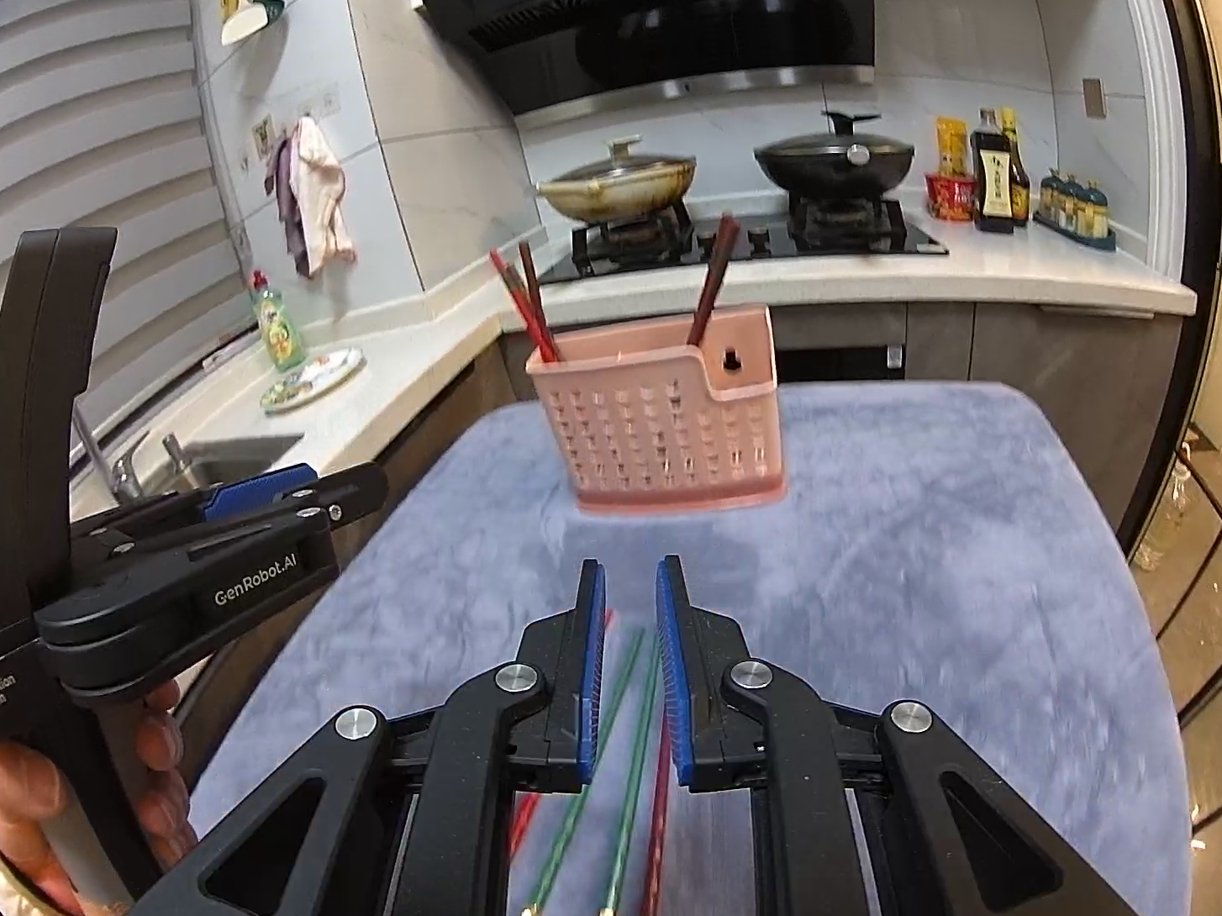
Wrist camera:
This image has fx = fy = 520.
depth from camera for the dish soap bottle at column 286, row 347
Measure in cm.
89.7cm.
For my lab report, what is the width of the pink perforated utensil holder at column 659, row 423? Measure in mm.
178mm.
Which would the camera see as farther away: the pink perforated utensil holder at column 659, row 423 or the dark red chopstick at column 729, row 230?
The pink perforated utensil holder.
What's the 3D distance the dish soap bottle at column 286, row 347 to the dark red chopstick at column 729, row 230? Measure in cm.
97.2cm.
